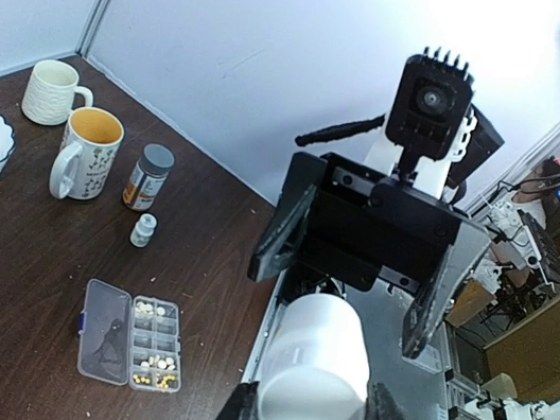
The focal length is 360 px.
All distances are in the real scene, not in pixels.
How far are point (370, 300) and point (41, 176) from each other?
71.6 cm

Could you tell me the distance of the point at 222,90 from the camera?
787 mm

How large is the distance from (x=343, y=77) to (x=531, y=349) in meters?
2.741

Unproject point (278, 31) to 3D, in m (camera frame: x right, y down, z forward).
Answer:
(-0.008, -0.378, 0.694)

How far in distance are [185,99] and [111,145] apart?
1.303 ft

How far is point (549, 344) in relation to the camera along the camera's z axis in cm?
205.7

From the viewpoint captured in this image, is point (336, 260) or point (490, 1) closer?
point (336, 260)

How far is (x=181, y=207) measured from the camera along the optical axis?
0.642m

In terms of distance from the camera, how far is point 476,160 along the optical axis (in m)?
0.236

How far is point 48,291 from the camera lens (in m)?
0.386

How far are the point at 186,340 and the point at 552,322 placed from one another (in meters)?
2.922

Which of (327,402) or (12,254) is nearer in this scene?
(327,402)

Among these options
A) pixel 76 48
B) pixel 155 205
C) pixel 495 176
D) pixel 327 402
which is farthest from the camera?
pixel 76 48

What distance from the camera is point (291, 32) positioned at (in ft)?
2.260

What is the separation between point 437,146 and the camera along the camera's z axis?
16.2cm

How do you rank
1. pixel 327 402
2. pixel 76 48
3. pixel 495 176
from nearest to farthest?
pixel 327 402, pixel 495 176, pixel 76 48

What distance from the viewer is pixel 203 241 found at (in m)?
0.618

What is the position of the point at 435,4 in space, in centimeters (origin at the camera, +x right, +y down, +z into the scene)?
(30.2, -41.3, 58.6)

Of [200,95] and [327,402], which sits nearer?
[327,402]

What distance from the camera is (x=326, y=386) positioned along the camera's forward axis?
3.09 inches

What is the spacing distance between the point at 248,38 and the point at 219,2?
11.0cm

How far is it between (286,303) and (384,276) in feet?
1.439

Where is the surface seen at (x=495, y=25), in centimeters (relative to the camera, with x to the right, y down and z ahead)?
(43.2, -38.0, 56.9)
